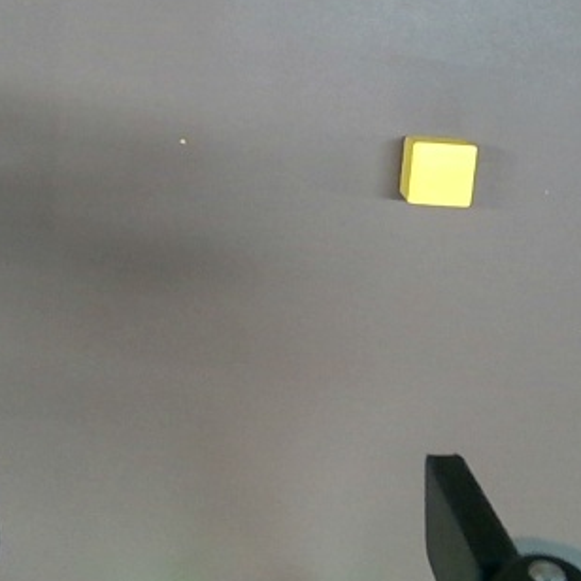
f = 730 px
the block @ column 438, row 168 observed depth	57.4 centimeters
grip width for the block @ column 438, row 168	5.7 centimeters
